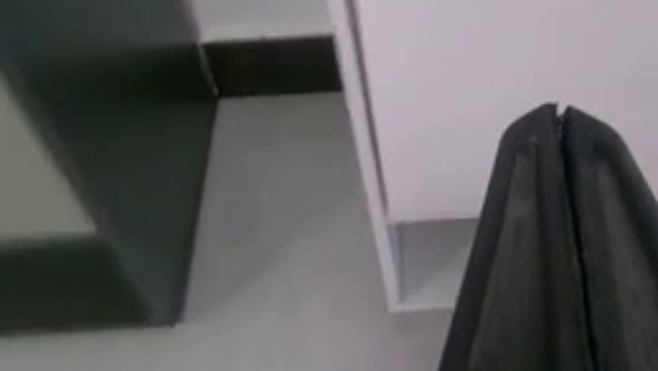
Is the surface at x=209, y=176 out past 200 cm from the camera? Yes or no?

no

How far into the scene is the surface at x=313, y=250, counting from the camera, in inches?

about 26.1 in

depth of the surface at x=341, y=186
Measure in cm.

about 69.5 cm

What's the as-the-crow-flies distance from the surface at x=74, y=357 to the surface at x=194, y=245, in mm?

about 116 mm

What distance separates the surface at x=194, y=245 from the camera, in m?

about 0.685 m

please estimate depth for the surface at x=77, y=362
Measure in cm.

about 63.3 cm

